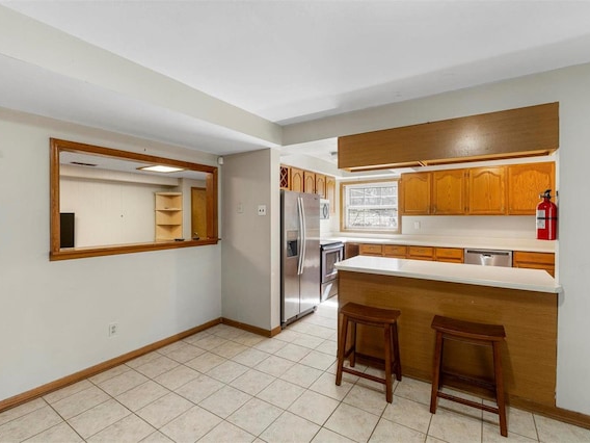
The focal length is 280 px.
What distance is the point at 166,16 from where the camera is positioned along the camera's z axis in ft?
5.07

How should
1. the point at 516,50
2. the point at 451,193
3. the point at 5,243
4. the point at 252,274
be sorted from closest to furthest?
1. the point at 516,50
2. the point at 5,243
3. the point at 252,274
4. the point at 451,193

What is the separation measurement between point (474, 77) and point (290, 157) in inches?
97.6

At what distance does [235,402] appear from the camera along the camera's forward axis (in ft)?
7.30

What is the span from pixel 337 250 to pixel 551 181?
3.16 m

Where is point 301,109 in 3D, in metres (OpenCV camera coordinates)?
(0.07, -1.13, 2.87)

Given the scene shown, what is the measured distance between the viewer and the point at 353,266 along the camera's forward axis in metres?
2.73

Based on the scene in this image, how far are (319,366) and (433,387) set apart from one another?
1065 millimetres

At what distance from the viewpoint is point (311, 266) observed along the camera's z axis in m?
4.16

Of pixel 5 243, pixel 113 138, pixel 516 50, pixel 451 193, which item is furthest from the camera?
pixel 451 193

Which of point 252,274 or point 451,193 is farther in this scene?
point 451,193

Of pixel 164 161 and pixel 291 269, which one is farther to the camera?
pixel 291 269

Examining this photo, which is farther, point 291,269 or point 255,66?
point 291,269

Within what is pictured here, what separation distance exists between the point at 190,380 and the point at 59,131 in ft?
7.88

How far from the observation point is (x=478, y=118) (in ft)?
7.38

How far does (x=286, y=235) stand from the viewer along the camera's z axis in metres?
3.65

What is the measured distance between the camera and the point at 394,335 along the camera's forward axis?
8.13 ft

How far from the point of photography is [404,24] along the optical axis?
5.22 ft

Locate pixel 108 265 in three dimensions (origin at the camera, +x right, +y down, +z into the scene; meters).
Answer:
(-1.78, 0.42, 2.78)

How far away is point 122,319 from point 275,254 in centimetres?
171

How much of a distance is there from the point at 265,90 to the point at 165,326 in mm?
2721

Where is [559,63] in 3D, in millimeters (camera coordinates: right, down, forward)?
(1844, -1096, 1932)

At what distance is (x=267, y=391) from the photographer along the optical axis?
7.76 ft
